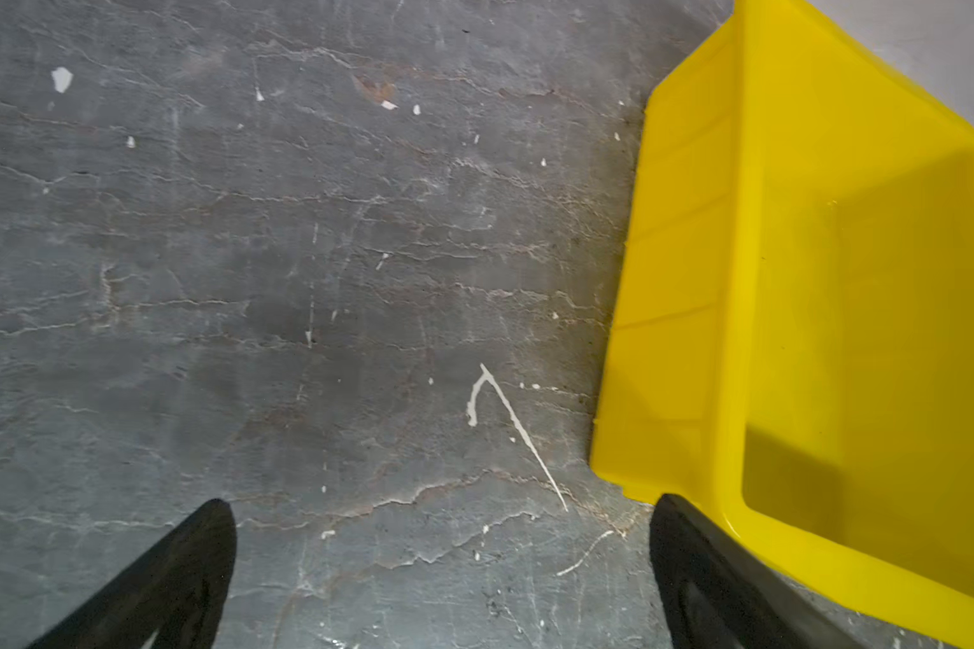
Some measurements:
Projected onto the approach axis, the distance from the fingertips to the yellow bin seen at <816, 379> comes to 0.14m.
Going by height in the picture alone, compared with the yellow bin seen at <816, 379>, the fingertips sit lower.
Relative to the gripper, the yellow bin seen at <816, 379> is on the right.
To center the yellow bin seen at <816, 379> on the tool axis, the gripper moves 0.22m to the right and 0.07m down.
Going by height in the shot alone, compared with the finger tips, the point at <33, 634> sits lower.
